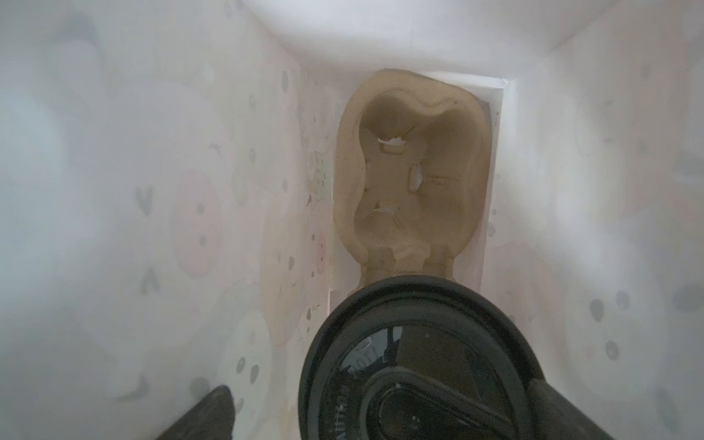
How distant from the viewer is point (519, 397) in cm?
8.8

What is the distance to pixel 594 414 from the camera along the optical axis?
0.362 feet

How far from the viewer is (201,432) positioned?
0.076m

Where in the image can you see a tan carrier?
(414, 172)

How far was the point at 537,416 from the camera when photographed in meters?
0.081

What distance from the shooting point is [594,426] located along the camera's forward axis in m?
0.068
